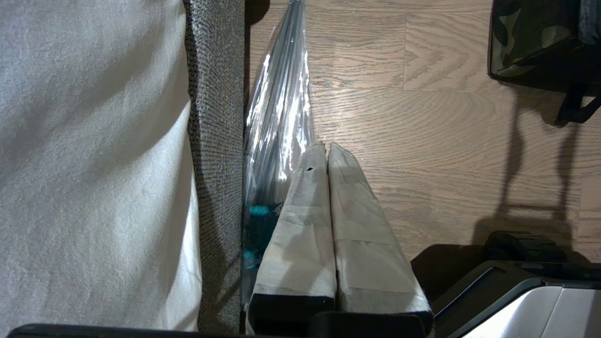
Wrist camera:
pixel x=183, y=104 depth (from camera) (cm):
23
pixel x=109, y=191 depth (from camera) (cm):
14
pixel x=38, y=35 depth (from camera) (cm):
10
pixel x=480, y=165 depth (from camera) (cm):
57
pixel x=436, y=104 depth (from camera) (cm):
57
pixel x=216, y=185 depth (from camera) (cm):
31
pixel x=386, y=7 depth estimate (cm):
56
